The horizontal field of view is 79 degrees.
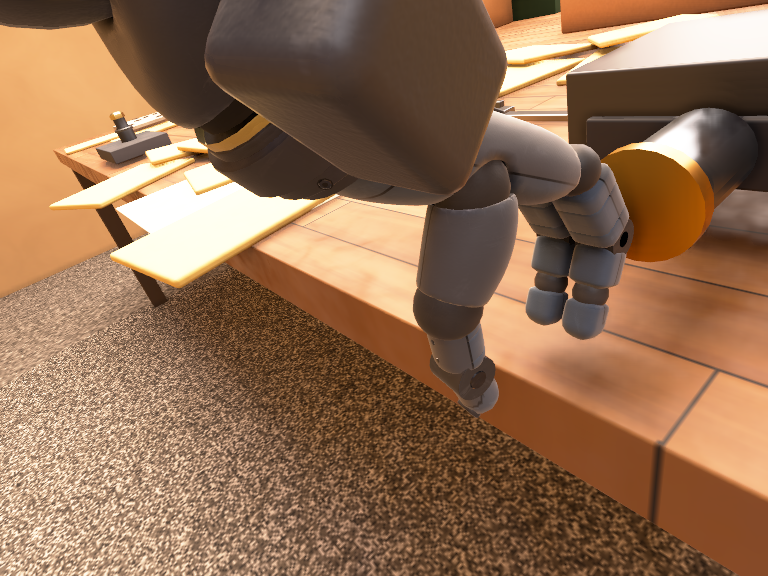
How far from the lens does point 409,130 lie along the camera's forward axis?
0.040 metres

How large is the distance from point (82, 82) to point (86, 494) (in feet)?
8.157

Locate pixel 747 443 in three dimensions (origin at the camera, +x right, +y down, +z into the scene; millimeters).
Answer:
(128, 55, 163)

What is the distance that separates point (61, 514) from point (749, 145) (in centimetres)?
155.7

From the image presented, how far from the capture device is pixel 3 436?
1.562 metres

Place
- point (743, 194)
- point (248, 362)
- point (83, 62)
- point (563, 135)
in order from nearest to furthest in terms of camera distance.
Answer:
point (743, 194) < point (563, 135) < point (248, 362) < point (83, 62)

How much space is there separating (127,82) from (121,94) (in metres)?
0.083

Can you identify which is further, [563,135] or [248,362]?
[248,362]

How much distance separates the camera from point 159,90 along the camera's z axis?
0.091 m

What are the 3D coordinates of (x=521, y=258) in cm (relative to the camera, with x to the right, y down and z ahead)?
(9.0, -1.9, 30.3)

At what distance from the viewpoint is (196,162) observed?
2.823ft

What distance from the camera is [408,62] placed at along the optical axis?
37 mm

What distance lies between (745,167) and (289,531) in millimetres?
1056

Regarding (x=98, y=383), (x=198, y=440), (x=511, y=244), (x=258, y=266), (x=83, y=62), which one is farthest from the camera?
(x=83, y=62)

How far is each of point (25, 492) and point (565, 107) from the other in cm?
164.2

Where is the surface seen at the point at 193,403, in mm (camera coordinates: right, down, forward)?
(-600, 364, 1466)

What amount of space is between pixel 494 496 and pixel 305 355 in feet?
2.568

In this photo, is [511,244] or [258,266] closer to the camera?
[511,244]

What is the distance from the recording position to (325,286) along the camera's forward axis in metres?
0.343

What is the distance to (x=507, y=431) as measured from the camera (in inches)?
9.75

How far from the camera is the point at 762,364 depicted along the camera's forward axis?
0.189m

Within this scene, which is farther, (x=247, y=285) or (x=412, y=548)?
(x=247, y=285)

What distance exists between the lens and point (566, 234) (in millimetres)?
196
